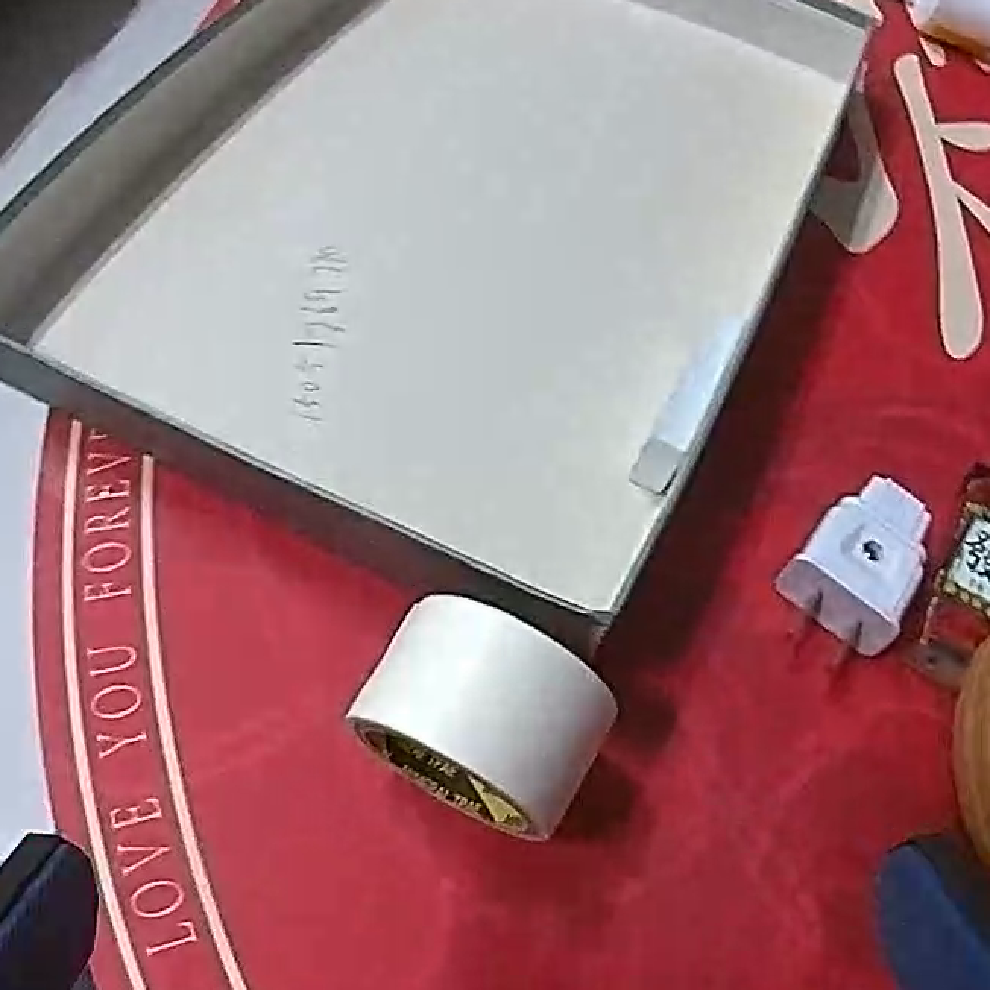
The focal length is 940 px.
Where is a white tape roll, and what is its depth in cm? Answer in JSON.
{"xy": [485, 711], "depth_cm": 16.7}
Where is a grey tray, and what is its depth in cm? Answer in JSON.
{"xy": [143, 141], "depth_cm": 26.7}
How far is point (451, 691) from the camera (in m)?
0.17
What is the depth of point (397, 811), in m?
0.20
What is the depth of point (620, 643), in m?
0.22
